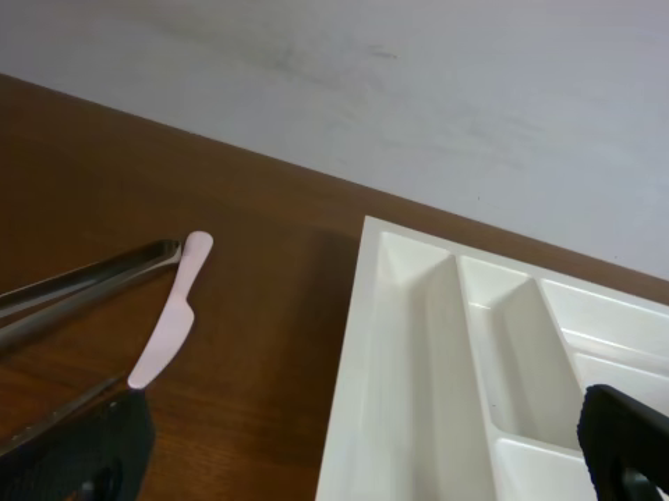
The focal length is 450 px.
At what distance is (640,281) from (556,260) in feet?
0.445

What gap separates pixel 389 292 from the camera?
424mm

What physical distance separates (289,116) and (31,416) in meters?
0.453

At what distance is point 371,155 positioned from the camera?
0.612m

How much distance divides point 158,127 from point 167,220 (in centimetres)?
23.5

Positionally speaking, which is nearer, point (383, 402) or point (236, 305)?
point (383, 402)

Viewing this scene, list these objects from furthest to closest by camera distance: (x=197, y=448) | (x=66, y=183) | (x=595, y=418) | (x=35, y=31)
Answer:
(x=35, y=31), (x=66, y=183), (x=197, y=448), (x=595, y=418)

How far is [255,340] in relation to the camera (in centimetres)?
33.8

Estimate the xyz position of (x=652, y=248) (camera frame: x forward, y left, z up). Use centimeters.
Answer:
(61.1, -45.7, 0.3)

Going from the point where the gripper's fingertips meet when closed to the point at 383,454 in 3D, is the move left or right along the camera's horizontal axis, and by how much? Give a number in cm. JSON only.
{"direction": "right", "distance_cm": 2.4}

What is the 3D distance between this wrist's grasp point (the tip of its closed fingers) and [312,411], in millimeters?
215

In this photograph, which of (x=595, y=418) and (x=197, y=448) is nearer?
(x=595, y=418)

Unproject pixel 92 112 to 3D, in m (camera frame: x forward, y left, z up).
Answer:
(0.604, 0.309, 0.178)

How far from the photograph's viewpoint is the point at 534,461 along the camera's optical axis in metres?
0.255

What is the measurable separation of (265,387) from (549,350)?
0.746 ft

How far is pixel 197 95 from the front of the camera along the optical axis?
2.006 feet

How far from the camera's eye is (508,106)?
55.2cm

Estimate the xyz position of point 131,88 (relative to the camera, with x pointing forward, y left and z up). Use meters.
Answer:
(0.620, 0.267, 0.215)

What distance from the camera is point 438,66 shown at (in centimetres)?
54.4

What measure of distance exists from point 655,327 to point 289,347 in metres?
0.370

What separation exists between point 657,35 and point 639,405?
1.926 ft

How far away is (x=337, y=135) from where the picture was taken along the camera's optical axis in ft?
1.992

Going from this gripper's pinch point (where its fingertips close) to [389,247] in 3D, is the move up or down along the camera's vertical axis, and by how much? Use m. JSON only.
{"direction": "up", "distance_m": 0.037}

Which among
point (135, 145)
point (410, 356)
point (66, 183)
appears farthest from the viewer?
point (135, 145)

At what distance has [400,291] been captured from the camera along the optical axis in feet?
1.416

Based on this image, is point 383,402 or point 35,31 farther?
point 35,31

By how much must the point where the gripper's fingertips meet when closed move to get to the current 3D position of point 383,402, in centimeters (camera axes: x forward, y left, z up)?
(21.8, -2.8, -7.2)
